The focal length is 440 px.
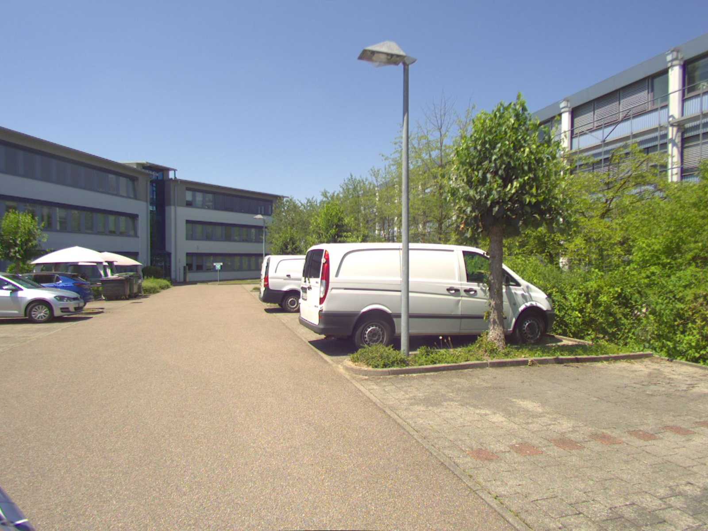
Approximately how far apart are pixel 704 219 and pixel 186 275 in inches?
1565

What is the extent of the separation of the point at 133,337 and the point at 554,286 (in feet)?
30.0

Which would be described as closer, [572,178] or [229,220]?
[572,178]

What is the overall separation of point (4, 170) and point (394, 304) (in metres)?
29.2

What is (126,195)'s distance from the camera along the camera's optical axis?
3664cm

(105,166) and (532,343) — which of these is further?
(105,166)

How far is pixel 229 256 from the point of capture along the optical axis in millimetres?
48045

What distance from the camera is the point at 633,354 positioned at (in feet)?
23.3

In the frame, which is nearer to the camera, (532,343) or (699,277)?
(699,277)

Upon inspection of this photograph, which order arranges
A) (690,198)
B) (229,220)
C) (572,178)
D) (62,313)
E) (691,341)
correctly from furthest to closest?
(229,220), (62,313), (690,198), (691,341), (572,178)

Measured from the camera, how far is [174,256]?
139 ft

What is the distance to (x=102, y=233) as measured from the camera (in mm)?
33972

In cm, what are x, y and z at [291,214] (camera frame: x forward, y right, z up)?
(4226, -600, 475)

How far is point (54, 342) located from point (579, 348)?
10227 millimetres

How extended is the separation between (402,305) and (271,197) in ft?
154

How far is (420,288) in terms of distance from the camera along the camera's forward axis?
771 centimetres

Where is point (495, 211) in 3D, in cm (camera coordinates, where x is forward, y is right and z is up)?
(664, 210, 78)

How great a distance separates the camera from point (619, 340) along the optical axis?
871cm

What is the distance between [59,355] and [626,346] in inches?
406

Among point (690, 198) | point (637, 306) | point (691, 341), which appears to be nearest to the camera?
point (691, 341)

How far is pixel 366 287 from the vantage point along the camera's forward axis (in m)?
7.39

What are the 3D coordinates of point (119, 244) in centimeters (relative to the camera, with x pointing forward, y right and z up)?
(3557, -1938, 173)

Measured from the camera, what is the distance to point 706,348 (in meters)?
6.79
